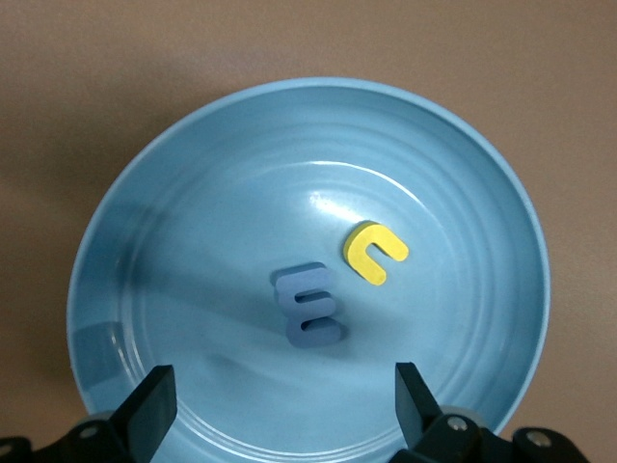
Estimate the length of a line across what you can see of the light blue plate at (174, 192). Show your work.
Real size ≈ 18.6 cm
Opposite edges: (73, 270), (549, 270)
Size in pixels = 549 - 73 = 476 px
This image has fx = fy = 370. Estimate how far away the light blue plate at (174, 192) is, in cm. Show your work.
Depth = focal length × real size / size in pixels = 370 × 18.6 / 476 = 14.5 cm
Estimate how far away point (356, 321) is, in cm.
17.5
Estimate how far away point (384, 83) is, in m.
0.158
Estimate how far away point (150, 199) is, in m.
0.142
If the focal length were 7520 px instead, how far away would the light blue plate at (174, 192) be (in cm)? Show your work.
Depth = focal length × real size / size in pixels = 7520 × 18.6 / 476 = 293.8 cm
